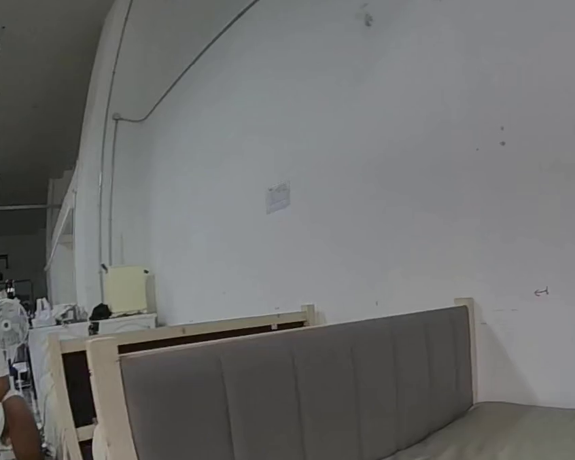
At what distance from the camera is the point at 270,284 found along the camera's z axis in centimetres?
223.7

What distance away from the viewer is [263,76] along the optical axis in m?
2.529

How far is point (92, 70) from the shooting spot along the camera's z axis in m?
4.778

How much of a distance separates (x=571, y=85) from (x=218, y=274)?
93.99 inches

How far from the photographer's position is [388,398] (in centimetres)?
85.1

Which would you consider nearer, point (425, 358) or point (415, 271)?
point (425, 358)

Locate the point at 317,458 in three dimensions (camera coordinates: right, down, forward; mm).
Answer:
(45, 461, 690)

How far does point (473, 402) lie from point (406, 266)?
1.985ft

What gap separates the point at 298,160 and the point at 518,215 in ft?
4.089

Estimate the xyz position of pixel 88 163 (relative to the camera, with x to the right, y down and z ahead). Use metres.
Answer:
(-2.313, -0.861, 4.186)

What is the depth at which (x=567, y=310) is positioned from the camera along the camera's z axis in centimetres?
97.0

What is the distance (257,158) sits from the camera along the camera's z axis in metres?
2.444

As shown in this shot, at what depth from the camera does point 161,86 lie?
4.107 meters

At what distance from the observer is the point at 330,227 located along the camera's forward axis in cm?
187.1

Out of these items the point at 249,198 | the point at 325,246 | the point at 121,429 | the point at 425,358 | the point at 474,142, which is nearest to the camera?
the point at 121,429

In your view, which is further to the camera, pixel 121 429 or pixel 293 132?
pixel 293 132

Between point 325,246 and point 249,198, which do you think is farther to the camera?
point 249,198

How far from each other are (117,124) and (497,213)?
4.400m

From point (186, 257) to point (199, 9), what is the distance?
8.337 ft

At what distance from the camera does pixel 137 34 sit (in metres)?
4.481

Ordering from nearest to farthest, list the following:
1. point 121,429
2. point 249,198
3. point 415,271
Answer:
1. point 121,429
2. point 415,271
3. point 249,198

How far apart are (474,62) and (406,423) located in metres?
1.340

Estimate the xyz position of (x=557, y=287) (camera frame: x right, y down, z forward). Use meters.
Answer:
(0.851, 0.147, 1.008)
